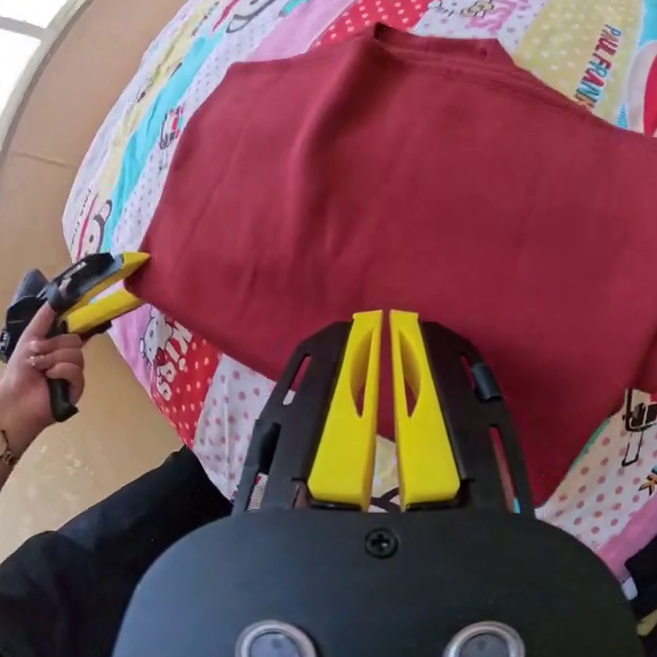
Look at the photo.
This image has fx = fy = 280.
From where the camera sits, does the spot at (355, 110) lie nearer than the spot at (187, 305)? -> Yes
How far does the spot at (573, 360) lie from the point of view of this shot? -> 14.1 cm
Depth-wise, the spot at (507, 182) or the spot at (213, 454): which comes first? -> The spot at (507, 182)
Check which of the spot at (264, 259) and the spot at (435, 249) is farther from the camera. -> The spot at (264, 259)
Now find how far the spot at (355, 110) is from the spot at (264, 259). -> 15.0 cm
